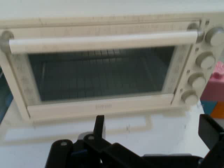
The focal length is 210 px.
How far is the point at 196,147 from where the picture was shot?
557mm

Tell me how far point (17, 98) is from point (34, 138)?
0.411ft

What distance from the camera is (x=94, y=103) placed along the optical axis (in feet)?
1.864

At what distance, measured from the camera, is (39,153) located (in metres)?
0.533

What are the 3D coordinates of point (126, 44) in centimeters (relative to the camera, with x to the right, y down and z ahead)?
(2.5, -7.1, 38.6)

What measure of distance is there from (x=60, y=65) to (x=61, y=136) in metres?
0.200

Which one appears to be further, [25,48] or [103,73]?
[103,73]

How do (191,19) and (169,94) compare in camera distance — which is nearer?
(191,19)

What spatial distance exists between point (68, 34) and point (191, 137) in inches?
16.54

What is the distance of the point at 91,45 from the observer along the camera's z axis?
382mm

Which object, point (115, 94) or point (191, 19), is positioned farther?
point (115, 94)

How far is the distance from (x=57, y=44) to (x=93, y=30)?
82 millimetres

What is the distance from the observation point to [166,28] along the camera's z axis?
16.90 inches

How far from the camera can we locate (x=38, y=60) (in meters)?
0.465

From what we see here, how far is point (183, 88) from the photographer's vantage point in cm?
57.1

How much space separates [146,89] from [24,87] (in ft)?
1.025

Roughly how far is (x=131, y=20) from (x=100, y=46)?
0.275 ft

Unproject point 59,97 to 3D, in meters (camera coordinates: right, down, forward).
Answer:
(-0.139, 0.035, 0.552)

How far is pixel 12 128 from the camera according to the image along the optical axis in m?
0.585

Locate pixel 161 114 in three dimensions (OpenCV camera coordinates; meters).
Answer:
(0.148, 0.094, 0.638)

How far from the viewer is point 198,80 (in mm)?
540
